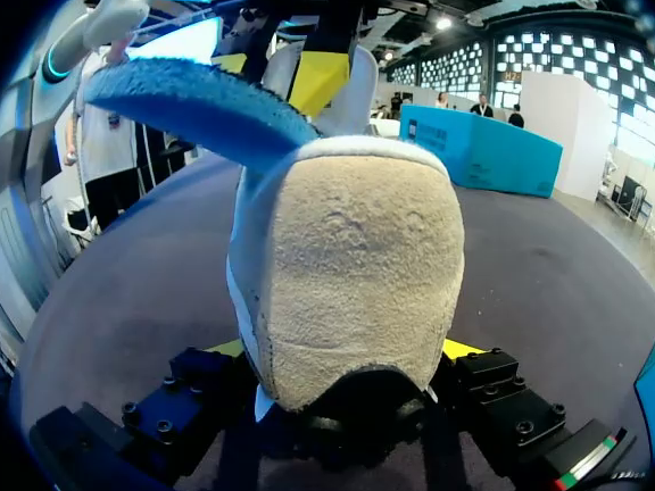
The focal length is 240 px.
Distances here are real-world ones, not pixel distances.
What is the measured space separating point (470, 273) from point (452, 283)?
15.9 cm

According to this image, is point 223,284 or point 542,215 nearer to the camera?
point 223,284

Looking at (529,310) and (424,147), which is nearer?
(529,310)

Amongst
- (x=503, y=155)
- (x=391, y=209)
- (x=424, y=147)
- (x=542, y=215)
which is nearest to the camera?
(x=391, y=209)

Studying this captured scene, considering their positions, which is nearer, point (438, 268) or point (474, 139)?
point (438, 268)

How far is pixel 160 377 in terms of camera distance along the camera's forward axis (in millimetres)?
107

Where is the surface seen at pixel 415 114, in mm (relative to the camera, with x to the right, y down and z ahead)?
(217, -337, 513)

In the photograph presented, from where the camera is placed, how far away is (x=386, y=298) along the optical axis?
5.3cm

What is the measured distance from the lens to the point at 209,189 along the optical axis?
0.385 metres

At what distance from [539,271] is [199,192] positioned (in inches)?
19.91

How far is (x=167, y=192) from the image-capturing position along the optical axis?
39.9 centimetres

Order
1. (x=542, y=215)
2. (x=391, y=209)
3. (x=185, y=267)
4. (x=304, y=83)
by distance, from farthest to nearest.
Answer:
(x=542, y=215)
(x=185, y=267)
(x=304, y=83)
(x=391, y=209)

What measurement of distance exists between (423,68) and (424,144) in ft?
24.639

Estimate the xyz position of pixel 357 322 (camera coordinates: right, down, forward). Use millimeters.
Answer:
(7, 18, 54)

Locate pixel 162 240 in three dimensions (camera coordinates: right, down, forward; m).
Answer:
(-0.206, -0.007, 0.245)

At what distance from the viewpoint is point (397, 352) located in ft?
0.183

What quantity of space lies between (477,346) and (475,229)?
175mm

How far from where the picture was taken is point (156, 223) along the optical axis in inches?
11.28

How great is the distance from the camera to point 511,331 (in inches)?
5.04

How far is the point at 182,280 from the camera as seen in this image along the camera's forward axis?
0.609ft

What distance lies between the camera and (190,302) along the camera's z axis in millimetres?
163

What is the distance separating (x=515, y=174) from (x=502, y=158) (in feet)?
0.189

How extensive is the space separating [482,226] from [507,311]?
0.479ft
